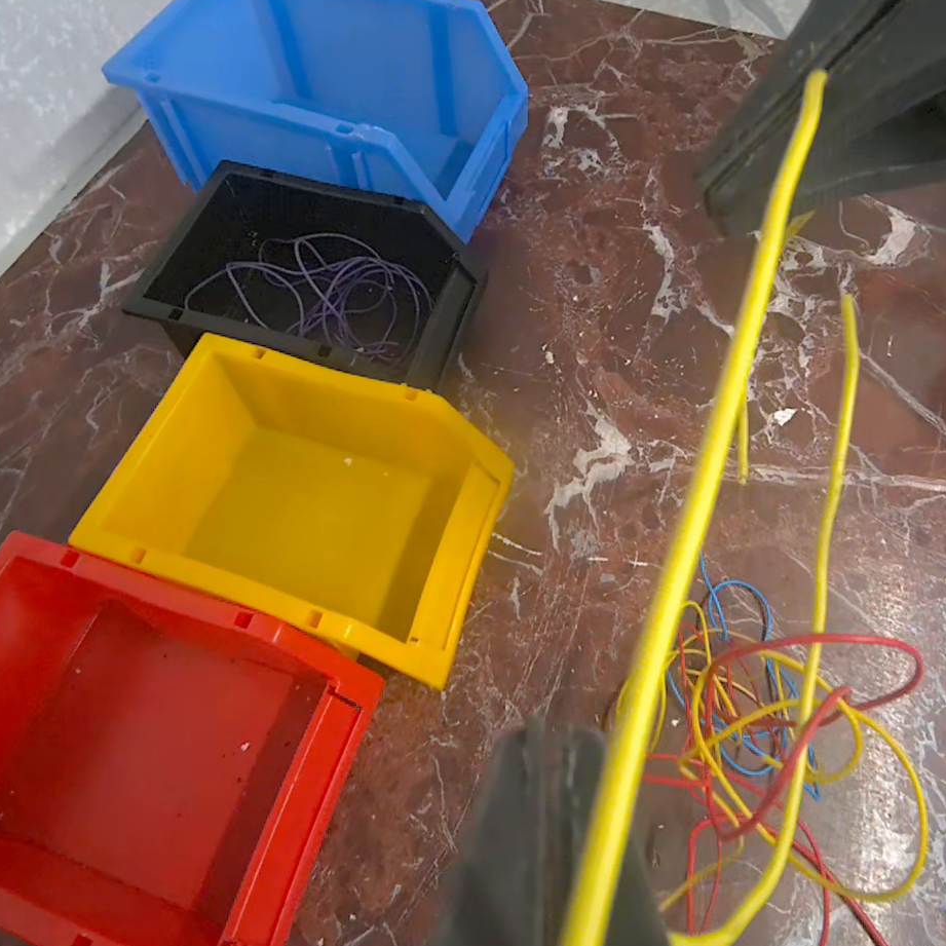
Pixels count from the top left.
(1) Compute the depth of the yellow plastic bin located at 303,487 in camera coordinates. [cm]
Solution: It's 41.9 centimeters away.
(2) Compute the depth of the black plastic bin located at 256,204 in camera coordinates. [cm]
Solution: It's 46.8 centimeters away.
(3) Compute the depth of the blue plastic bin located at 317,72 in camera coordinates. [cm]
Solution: It's 57.6 centimeters away.
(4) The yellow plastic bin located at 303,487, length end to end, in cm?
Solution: Estimated 18.3 centimeters.
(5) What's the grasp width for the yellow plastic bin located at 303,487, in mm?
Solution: 118 millimeters wide.
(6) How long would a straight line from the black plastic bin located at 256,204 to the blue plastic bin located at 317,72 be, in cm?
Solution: They're about 16.8 centimeters apart.
